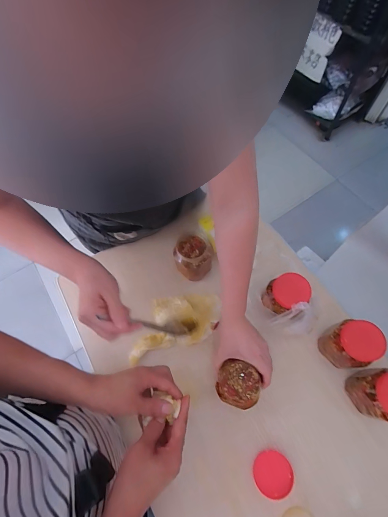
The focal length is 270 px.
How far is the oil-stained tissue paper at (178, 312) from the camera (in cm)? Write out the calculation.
Opposite edges: (130, 351), (218, 319)
True span ≈ 21.7 cm
Apparent span = √((218 - 130)² + (351 - 319)²) = 94 px
Depth = focal length × true span / apparent span = 270 × 21.7 / 94 = 62.3 cm
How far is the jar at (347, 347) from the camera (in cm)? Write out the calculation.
Opposite edges: (317, 344), (386, 344)
True span ≈ 13.1 cm
Apparent span = 386 - 317 = 69 px
Depth = focal length × true span / apparent span = 270 × 13.1 / 69 = 51.3 cm
